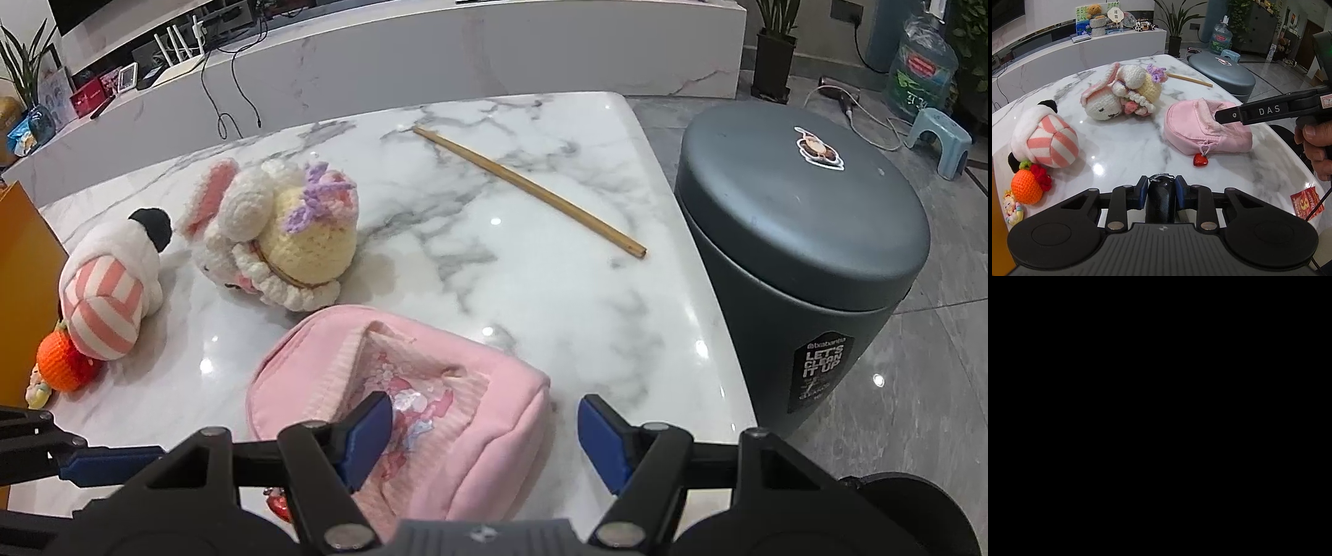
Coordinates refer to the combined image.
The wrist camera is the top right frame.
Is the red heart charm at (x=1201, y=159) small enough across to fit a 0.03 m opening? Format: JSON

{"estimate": true}

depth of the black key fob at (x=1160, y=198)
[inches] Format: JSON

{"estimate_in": 5}

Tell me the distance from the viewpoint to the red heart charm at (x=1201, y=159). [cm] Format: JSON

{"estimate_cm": 19}

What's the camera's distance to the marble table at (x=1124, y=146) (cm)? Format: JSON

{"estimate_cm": 21}

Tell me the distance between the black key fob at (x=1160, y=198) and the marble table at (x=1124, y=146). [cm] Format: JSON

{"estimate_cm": 10}

